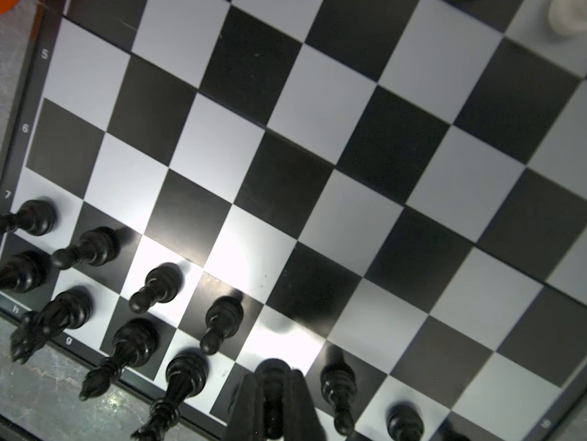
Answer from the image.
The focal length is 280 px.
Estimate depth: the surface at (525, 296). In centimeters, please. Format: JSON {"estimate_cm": 12}
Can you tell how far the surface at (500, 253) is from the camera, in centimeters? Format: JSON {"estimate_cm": 12}
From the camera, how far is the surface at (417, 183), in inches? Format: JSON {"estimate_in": 5}
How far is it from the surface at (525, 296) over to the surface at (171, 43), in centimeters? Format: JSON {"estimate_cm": 17}
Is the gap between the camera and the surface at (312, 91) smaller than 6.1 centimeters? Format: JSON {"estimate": false}
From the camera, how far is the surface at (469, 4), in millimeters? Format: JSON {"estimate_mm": 104}
